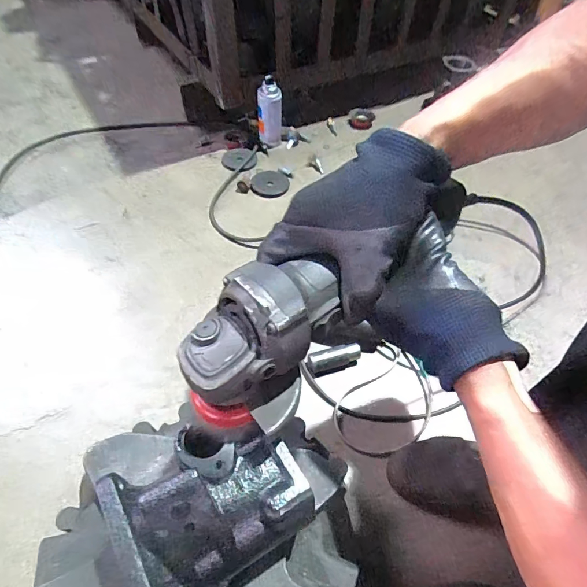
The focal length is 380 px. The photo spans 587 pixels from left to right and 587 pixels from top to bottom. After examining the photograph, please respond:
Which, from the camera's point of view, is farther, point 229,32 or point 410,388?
point 229,32

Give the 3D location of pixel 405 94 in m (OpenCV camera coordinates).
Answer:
(0.366, -0.636, 1.301)

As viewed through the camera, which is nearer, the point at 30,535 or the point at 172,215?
the point at 30,535

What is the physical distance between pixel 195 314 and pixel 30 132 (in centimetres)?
80.5

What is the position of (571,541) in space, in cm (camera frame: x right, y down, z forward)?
(15.0, 13.4, 18.8)

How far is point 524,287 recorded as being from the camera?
2.535ft

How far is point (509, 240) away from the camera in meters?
0.848

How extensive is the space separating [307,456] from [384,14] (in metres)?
1.131

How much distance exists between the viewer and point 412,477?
518mm

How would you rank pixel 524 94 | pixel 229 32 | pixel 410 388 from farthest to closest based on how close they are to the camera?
pixel 229 32 → pixel 410 388 → pixel 524 94

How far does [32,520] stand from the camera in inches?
19.29

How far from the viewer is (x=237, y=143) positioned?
1.047 metres

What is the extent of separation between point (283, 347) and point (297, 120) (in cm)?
102.0

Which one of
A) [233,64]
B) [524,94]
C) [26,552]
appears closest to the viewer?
[524,94]

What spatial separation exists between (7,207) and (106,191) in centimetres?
21.3

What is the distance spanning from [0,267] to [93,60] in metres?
0.877

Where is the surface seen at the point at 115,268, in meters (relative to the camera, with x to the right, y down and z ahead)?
(-0.345, -0.043, 0.763)

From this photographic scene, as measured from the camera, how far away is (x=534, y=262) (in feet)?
2.685

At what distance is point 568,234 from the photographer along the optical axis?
876 mm

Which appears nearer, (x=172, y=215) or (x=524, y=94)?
(x=524, y=94)

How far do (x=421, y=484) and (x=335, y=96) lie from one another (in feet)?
3.416

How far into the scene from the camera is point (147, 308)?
0.711 m

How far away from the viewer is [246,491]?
10.55 inches
